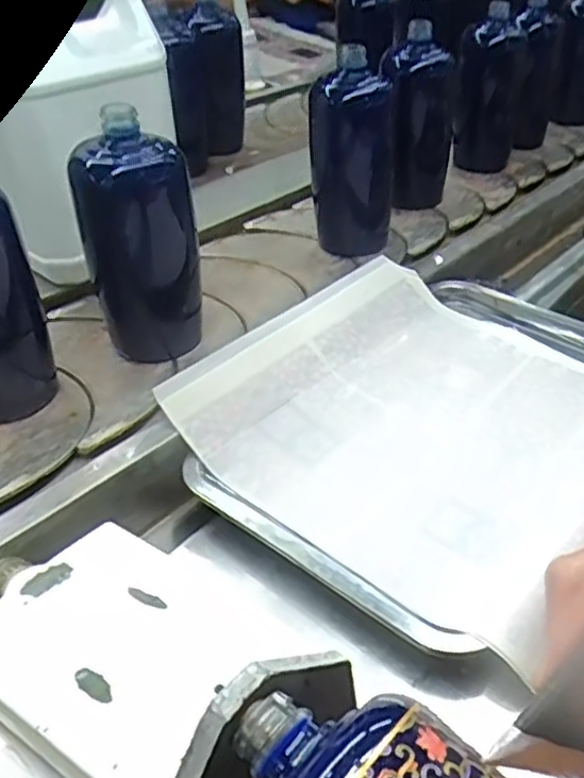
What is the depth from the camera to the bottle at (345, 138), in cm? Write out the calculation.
Edges: (351, 43), (351, 258)
True size across the line of sight ≈ 21.8 cm
Size in the image = 258 − 43 = 215 px
Focal length ≈ 700 px
Distance = focal length × true size / size in the image = 700 × 21.8 / 215 = 71.0 cm
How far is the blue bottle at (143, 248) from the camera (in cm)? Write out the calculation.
Edges: (115, 102), (167, 361)
True size across the line of sight ≈ 20.5 cm
Size in the image = √((167 − 115)² + (361 − 102)²) = 264 px
Distance = focal length × true size / size in the image = 700 × 20.5 / 264 = 54.4 cm
